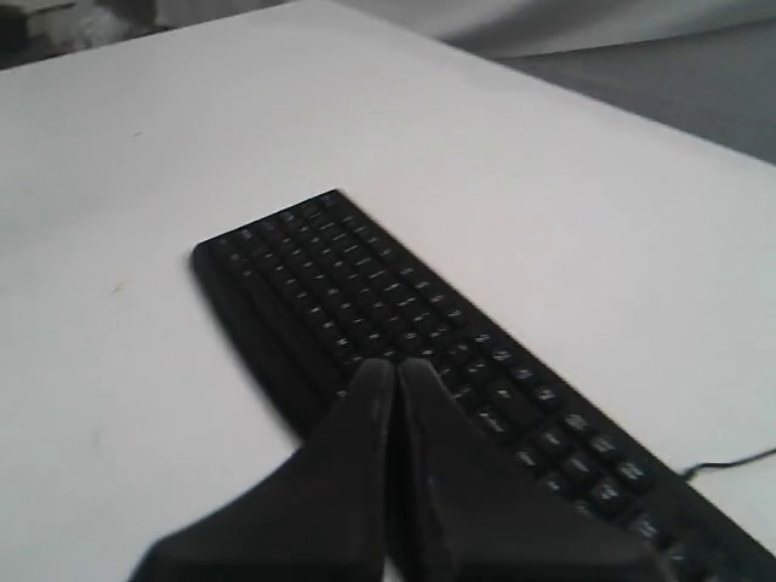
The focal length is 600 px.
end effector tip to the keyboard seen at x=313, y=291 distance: 31.1 cm
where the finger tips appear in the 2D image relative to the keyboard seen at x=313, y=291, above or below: below
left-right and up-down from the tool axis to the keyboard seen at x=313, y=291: left by 5.1 cm / down by 9.1 cm
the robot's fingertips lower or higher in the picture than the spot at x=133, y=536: higher
